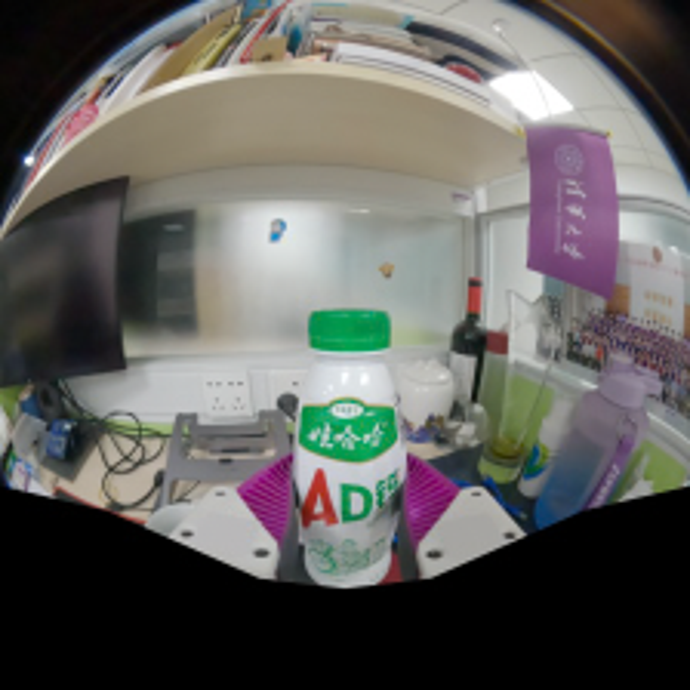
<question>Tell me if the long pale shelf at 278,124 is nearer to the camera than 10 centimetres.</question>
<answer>no</answer>
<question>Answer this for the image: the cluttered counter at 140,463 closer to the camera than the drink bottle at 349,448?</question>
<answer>no</answer>
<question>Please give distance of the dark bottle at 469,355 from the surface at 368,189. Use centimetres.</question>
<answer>about 33.9 centimetres</answer>
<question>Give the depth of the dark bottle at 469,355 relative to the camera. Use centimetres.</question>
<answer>about 44.1 centimetres</answer>
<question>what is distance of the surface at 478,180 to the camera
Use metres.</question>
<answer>about 0.382 metres</answer>
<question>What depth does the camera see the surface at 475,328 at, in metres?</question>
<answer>about 0.437 metres</answer>
